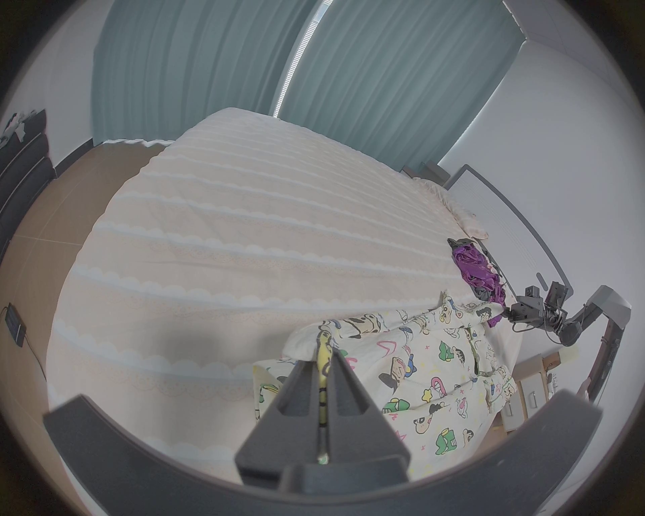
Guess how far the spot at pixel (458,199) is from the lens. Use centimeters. around 136.3 cm
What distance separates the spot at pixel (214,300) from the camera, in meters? around 0.170 m
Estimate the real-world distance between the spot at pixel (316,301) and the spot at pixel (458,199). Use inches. around 73.1 in
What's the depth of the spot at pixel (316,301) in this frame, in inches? around 8.8 in
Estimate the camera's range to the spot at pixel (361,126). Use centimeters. around 122.5 cm
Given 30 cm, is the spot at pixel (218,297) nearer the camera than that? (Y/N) Y
